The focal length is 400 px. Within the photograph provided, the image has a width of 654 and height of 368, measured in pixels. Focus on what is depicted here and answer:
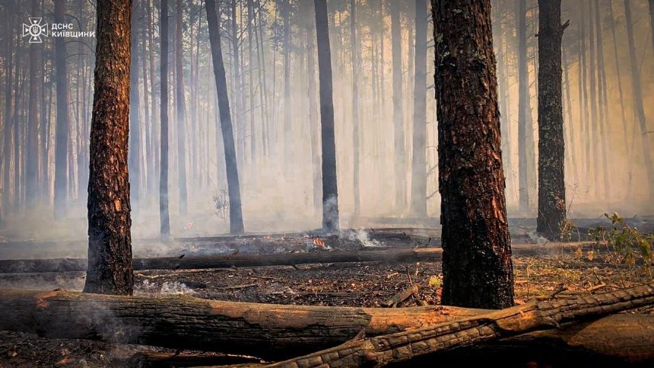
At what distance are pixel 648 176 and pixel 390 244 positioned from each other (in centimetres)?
2177

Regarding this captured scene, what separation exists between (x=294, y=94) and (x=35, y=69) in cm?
2166

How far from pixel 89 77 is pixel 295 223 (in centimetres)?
2567

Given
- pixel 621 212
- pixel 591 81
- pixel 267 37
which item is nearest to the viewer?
pixel 621 212

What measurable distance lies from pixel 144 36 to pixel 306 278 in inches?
1038

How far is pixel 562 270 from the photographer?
6.38 m

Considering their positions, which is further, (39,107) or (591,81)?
(39,107)

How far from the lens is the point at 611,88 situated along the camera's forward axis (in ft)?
100

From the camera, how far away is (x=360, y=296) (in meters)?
5.51

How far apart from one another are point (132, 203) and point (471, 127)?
2901cm

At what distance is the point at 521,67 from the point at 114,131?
23158 mm

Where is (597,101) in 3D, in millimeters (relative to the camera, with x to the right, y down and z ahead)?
(23383, -7104, 34594)

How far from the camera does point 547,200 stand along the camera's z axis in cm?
916

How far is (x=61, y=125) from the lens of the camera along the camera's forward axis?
22281mm

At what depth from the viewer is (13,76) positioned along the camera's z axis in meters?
33.7

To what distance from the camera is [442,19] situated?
146 inches

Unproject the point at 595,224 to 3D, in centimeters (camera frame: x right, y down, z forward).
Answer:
(831, 125, 1237)

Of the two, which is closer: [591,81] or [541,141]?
[541,141]

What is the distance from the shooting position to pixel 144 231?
68.5ft

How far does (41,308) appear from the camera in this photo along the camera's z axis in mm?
3273

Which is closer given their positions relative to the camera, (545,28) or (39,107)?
(545,28)

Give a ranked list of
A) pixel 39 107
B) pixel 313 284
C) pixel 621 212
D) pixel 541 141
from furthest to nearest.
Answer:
pixel 39 107, pixel 621 212, pixel 541 141, pixel 313 284

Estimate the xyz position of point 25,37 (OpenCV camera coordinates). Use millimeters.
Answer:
(-21886, -10598, 29031)
